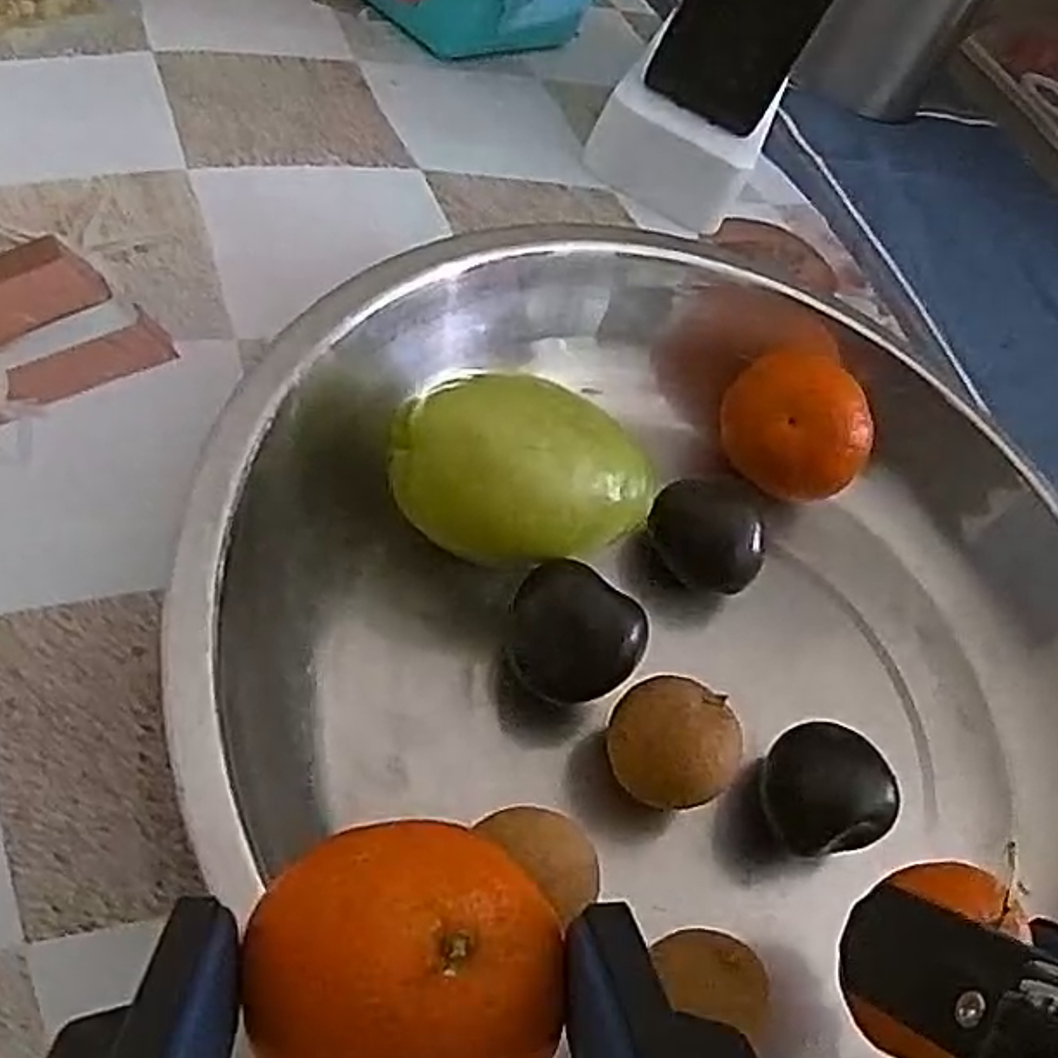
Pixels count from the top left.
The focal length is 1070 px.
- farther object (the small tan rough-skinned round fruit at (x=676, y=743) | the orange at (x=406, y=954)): the small tan rough-skinned round fruit
